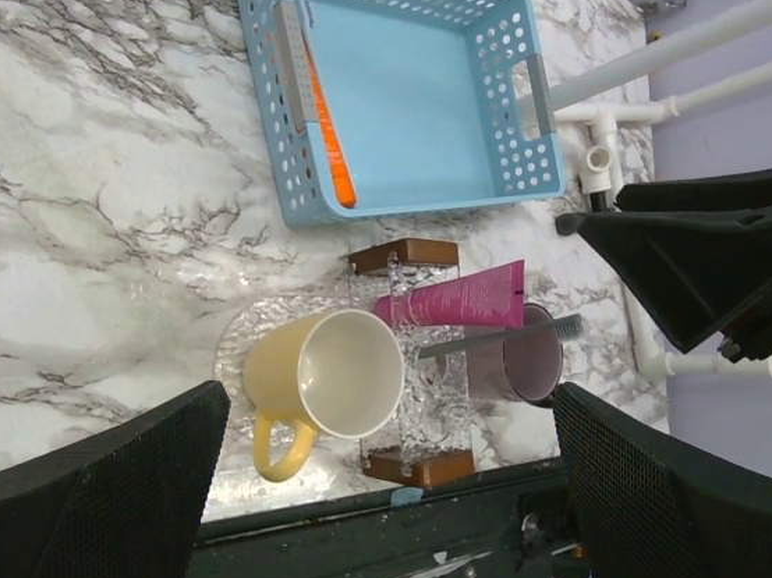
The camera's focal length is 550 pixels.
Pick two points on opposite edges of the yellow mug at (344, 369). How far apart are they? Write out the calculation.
True span ≈ 10.6 cm
Edge pixels: (257, 417), (396, 341)
Span in the image = sqrt((396 - 257)^2 + (417 - 341)^2) = 158 px
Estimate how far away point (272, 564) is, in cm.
40.7
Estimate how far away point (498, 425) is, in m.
0.59
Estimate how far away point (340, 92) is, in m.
0.48
